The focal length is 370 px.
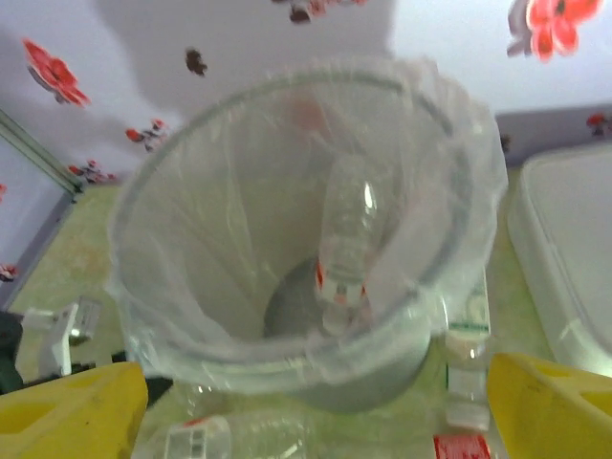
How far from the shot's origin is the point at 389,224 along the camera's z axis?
1.180 feet

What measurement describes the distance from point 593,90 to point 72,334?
653 millimetres

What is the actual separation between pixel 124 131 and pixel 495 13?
0.621 m

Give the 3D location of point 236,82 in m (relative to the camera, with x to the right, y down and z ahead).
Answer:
(-0.108, -0.220, 0.554)

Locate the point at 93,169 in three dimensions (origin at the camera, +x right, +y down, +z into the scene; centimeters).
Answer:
(-47.5, -13.3, 81.5)

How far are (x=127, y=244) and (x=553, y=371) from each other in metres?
0.272

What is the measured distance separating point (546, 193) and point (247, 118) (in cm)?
33.5

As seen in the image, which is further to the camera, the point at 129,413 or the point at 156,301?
the point at 156,301

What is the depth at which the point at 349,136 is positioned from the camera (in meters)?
0.358

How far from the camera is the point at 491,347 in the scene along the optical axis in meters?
0.422

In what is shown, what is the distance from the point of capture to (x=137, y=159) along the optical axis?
2.462ft

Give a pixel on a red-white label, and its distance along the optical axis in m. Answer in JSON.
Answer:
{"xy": [341, 288], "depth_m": 0.400}

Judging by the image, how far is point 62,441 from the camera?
6.5cm

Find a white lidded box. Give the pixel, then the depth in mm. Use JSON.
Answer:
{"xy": [574, 249], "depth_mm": 369}

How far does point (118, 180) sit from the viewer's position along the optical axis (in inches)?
32.40

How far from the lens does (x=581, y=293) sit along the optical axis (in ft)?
1.133

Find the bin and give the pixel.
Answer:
(190, 288)

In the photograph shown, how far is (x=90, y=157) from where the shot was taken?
2.558 feet

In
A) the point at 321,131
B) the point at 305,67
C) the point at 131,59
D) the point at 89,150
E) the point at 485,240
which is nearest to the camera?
the point at 485,240

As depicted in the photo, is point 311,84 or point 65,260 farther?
point 65,260
